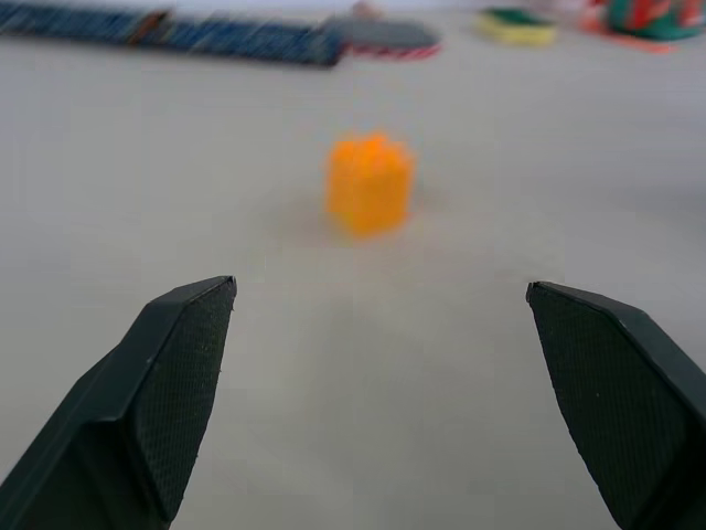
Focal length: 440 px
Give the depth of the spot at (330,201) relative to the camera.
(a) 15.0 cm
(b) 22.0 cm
(b) 22.0 cm
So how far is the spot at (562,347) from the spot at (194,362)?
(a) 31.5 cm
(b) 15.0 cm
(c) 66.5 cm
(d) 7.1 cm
(d) 7.1 cm
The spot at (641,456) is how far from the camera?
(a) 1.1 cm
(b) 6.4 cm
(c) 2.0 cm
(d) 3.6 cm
(b) 6.4 cm
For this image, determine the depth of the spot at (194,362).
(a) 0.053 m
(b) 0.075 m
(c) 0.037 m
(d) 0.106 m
(b) 0.075 m
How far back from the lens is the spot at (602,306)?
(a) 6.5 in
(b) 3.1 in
(b) 3.1 in
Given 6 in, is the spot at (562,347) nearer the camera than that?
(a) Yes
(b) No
(a) Yes
